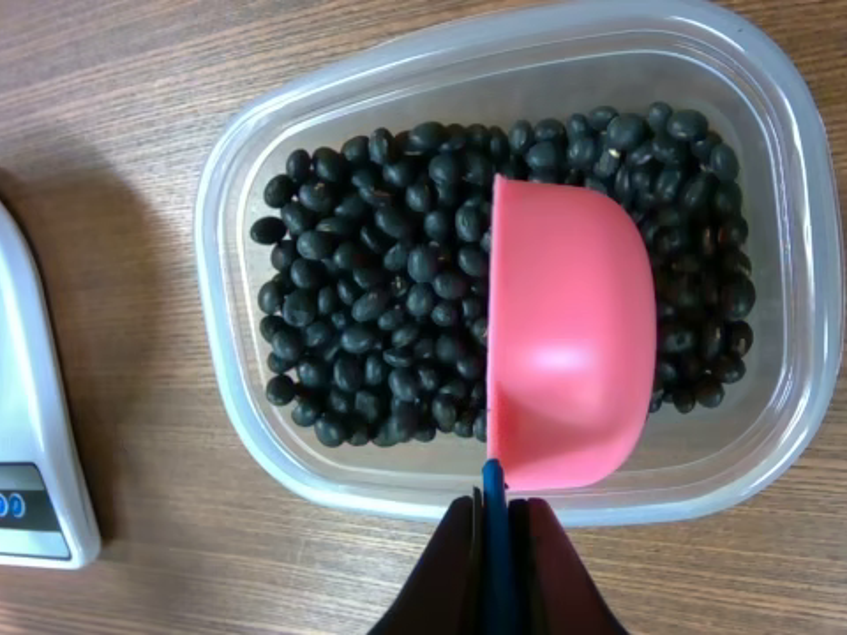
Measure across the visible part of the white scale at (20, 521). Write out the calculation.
Physical span ≈ 17.6 cm
Edges: (22, 235), (22, 565)
Span in pixels = 565 - 235 = 330 px
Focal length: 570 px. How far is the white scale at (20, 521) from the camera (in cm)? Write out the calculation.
Depth = focal length · physical span / span in pixels = 570 · 17.6 / 330 = 30.4 cm
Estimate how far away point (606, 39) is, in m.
0.123
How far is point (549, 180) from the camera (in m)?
0.163
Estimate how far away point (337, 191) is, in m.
0.167
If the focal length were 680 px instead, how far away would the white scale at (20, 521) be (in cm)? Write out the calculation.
Depth = focal length · physical span / span in pixels = 680 · 17.6 / 330 = 36.3 cm
